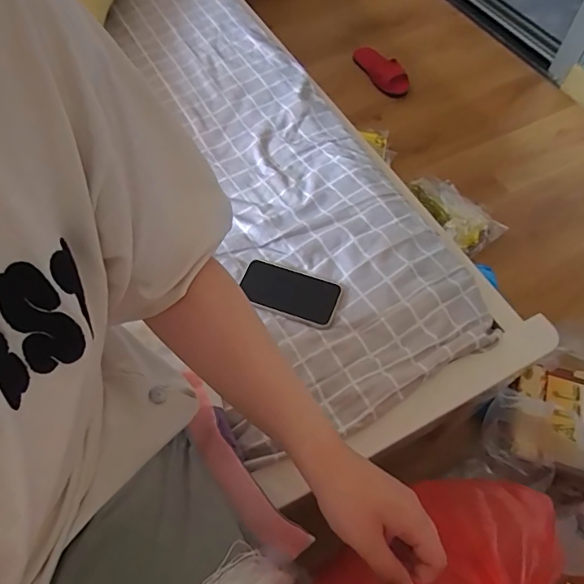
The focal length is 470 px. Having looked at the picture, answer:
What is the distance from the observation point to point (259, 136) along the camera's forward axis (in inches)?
32.75

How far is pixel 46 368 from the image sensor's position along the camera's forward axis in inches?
10.61

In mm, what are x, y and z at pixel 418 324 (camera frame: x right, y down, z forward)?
(172, 44, 634)

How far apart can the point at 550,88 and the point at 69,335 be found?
1.717m

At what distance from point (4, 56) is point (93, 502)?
333 mm

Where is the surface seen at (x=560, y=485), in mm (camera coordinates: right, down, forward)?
(498, 358, 865)

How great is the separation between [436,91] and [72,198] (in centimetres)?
153.7

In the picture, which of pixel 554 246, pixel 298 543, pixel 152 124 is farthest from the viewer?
pixel 554 246

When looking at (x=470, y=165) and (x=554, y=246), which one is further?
(x=470, y=165)

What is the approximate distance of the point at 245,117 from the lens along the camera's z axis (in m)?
0.872

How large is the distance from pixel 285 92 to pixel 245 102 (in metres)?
0.080

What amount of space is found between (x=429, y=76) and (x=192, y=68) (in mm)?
952

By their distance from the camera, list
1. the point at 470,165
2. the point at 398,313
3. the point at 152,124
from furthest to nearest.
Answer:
the point at 470,165
the point at 398,313
the point at 152,124

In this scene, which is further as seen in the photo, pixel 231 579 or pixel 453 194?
pixel 453 194

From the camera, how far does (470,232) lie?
3.892 feet

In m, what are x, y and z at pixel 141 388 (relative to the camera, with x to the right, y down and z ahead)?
(-0.151, 0.097, 0.468)

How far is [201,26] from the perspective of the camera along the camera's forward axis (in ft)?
3.336

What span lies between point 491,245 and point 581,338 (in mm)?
402

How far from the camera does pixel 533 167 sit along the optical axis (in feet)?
4.300

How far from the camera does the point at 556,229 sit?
3.952ft

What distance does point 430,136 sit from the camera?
142.7 cm

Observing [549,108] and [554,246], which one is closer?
[554,246]

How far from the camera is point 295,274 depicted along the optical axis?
69.2cm
